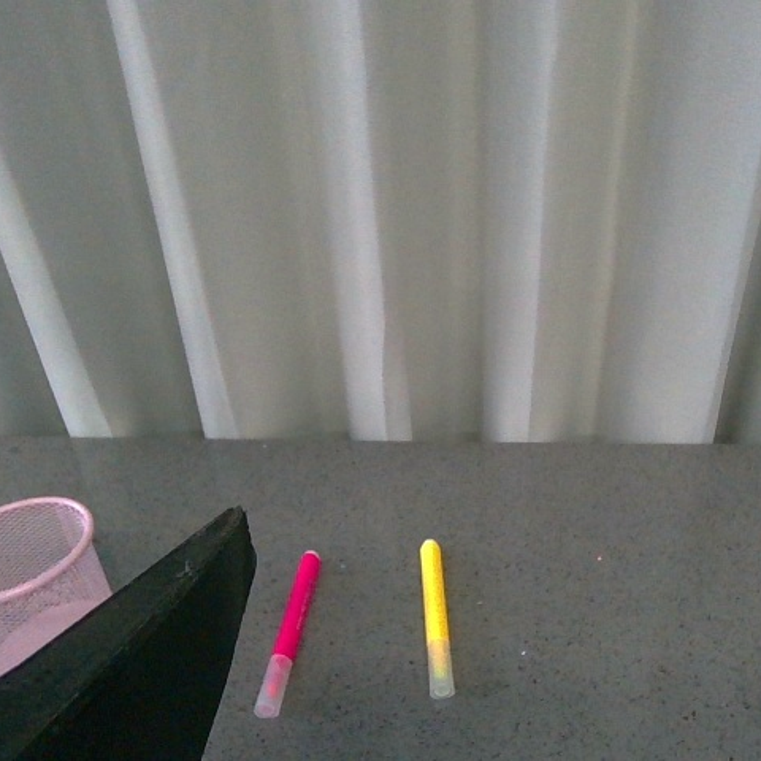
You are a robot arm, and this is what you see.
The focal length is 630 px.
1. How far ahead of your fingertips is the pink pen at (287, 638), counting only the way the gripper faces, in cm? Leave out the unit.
20.5
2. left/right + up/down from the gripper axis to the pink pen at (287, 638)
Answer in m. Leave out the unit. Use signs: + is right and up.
-0.117, -0.287
